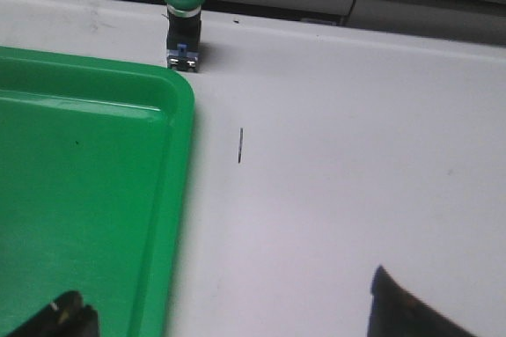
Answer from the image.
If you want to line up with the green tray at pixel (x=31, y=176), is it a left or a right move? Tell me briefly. Left!
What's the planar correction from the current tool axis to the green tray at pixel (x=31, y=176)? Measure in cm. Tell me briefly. The gripper should go 15.6cm to the left and 3.2cm down.
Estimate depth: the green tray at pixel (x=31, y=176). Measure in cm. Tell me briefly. That's 34.5cm.
